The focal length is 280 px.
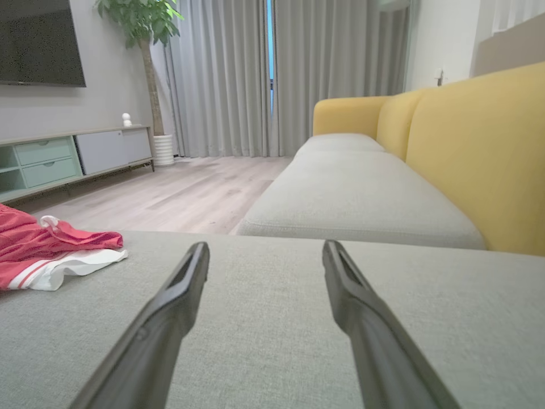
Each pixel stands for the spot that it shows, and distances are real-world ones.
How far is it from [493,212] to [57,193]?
2.92m

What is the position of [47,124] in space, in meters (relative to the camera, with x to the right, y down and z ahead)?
(-1.877, -0.674, 2.271)

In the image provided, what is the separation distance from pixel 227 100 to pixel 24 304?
12.538 feet

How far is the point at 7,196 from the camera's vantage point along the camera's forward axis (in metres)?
1.68

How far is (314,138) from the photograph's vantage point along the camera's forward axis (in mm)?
2453

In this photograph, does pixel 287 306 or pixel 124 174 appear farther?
pixel 124 174

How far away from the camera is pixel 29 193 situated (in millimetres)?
1791

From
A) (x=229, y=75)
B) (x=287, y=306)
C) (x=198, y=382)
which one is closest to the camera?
(x=198, y=382)

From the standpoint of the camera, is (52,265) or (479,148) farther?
(479,148)

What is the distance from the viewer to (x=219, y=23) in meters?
3.56

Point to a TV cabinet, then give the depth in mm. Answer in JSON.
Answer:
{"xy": [12, 164], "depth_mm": 1746}

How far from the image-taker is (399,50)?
3.26 m

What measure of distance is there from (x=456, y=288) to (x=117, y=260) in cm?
45.1

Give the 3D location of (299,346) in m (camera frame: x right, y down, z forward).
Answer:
(0.024, 0.127, 0.242)

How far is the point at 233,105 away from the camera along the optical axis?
12.514ft

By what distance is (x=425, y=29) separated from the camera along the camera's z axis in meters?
2.50

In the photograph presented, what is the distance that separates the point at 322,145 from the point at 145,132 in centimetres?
204.2

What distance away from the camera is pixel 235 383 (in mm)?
209
